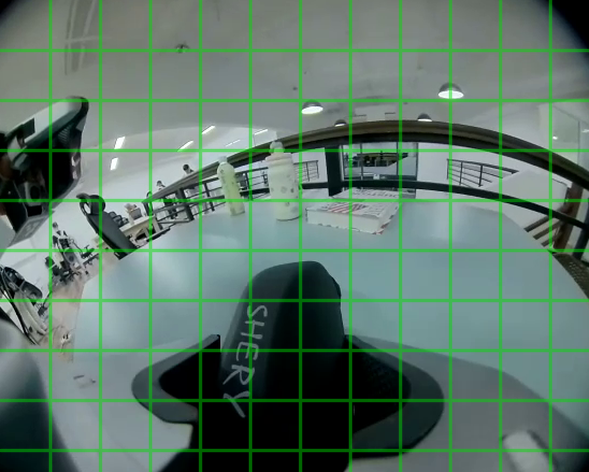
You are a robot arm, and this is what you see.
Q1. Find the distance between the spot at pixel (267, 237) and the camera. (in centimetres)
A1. about 36.3 centimetres

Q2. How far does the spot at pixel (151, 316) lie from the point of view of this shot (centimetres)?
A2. about 16.9 centimetres

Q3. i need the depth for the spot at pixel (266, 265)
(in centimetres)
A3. about 26.1 centimetres

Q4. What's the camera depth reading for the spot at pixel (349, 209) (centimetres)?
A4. about 34.8 centimetres

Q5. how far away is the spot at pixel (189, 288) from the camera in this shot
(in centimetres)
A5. about 22.3 centimetres

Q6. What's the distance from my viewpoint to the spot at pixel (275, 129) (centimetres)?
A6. about 497.3 centimetres

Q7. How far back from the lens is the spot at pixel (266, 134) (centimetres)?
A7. about 532.5 centimetres

